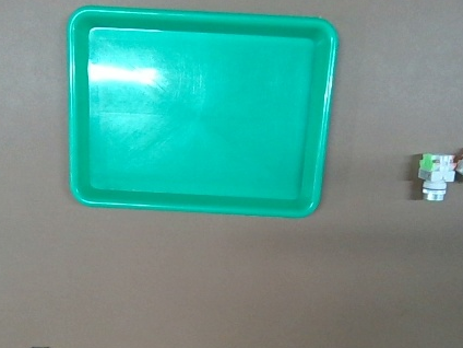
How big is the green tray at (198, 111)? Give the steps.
Real span ≈ 33.3 cm
Edges: (70, 105), (328, 118)
Span in the image = √((328 - 70)² + (118 - 105)²) = 258 px
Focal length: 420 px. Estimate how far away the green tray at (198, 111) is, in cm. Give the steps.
Distance from the camera = focal length × real span / span in the image = 420 × 33.3 / 258 = 54.2 cm
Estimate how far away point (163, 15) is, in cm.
51.6
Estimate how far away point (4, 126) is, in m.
0.57
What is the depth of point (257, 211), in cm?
57.3
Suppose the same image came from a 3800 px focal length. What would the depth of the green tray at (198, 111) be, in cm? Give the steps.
Distance from the camera = focal length × real span / span in the image = 3800 × 33.3 / 258 = 490.5 cm
